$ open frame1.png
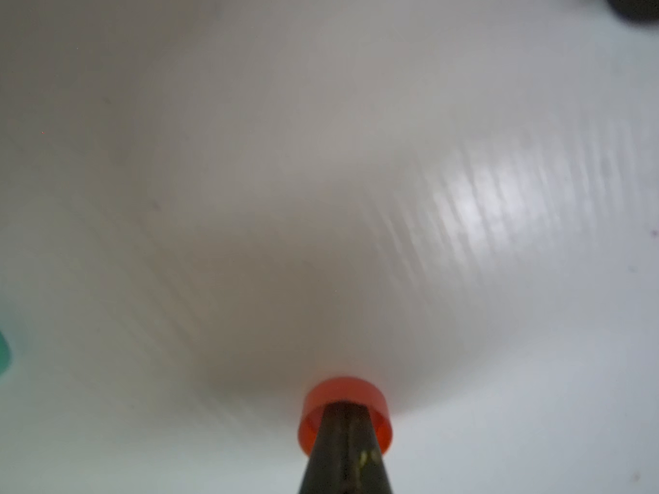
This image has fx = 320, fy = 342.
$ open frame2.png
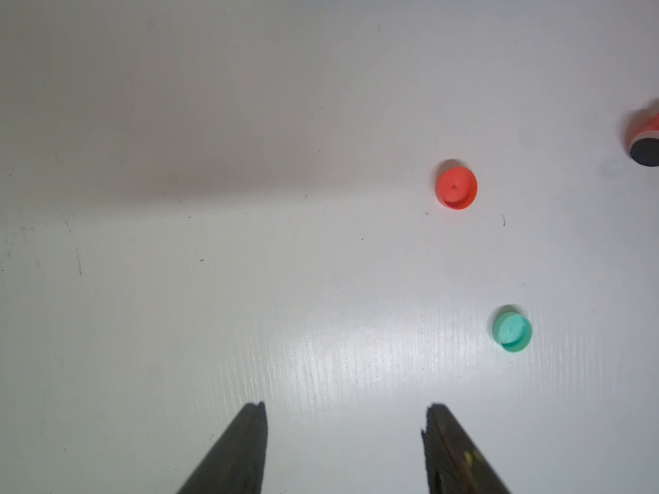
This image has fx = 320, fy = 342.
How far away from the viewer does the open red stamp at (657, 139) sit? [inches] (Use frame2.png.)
7.9
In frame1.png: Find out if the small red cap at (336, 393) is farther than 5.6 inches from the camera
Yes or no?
no
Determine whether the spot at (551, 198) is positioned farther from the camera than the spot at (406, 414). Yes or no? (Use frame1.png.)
no
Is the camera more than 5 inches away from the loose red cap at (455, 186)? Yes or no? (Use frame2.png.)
yes
